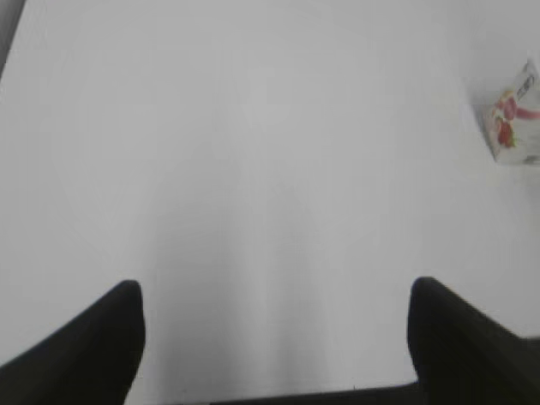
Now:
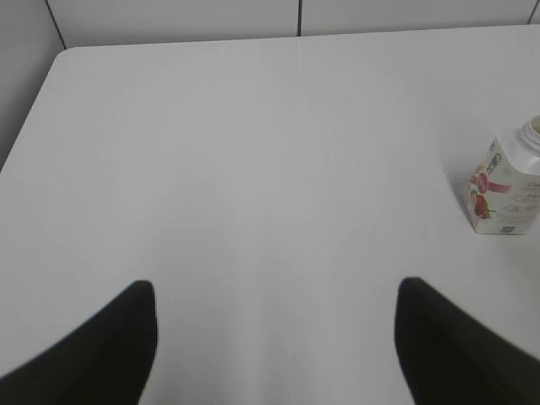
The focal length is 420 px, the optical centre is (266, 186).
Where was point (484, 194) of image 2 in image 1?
[511, 122]
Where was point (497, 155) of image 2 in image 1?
[531, 78]
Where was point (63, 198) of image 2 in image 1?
[59, 128]
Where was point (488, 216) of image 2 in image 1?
[512, 144]
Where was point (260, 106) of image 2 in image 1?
[264, 20]
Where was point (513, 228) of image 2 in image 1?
[537, 157]
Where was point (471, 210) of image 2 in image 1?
[494, 137]
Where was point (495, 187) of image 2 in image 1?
[524, 113]
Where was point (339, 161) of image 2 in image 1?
[351, 83]
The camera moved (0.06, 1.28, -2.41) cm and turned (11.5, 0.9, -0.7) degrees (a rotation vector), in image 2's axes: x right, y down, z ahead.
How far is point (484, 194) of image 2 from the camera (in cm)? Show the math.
In image 1: (511, 122)
Lens distortion: small
Corrected for the turn = (511, 122) rotated by (-11.5, -0.9, 0.7) degrees = (500, 210)
Parallax in x = 500 - 484 = 16 px
Pixels from centre = 500 - 266 = 234 px
Depth = (focal length × move right - pixels from centre × move ahead) / parallax = (420 × 0.06 - 234 × (-2.41)) / 16 = (25.2 - (-563.94)) / 16 = 589.14 / 16 = 36.8 cm
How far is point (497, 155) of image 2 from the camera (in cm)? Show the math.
In image 1: (531, 78)
Lens distortion: small
Corrected for the turn = (531, 78) rotated by (-11.5, -0.9, 0.7) degrees = (515, 168)
Parallax in x = 515 - 497 = 18 px
Pixels from centre = 515 - 266 = 249 px
Depth = (focal length × move right - pixels from centre × move ahead) / parallax = (420 × 0.06 - 249 × (-2.41)) / 18 = (25.2 - (-600.09)) / 18 = 625.29 / 18 = 34.7 cm
